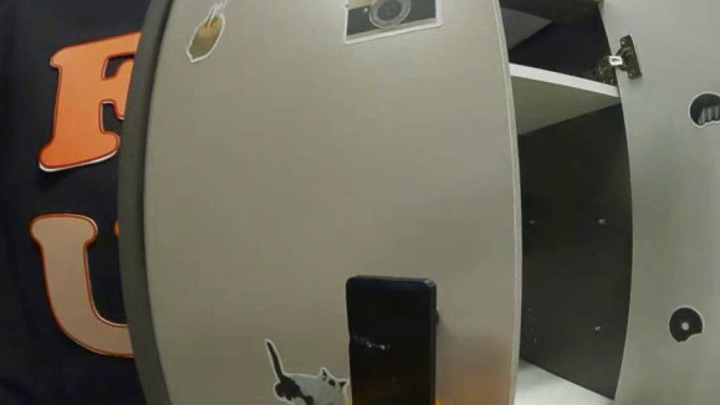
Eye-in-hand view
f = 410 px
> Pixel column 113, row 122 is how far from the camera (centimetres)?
About 65.3 centimetres
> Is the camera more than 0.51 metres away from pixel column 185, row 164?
No
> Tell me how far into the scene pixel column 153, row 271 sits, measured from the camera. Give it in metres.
About 0.256 metres
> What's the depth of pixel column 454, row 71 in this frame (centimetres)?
About 16.1 centimetres
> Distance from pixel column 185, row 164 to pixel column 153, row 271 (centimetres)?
About 9.3 centimetres
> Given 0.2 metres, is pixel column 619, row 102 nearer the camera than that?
No
